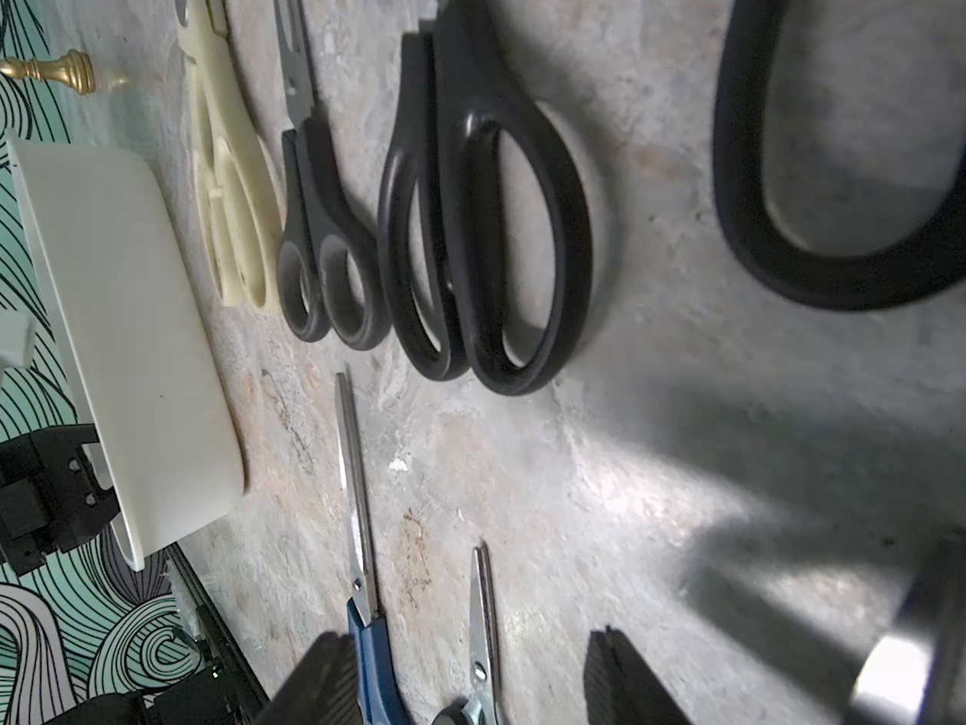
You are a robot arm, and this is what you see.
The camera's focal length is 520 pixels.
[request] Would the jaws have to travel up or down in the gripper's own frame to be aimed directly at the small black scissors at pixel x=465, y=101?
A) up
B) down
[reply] A
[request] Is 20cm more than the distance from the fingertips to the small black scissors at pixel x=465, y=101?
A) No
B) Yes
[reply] B
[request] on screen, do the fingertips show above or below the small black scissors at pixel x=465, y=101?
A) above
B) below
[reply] B
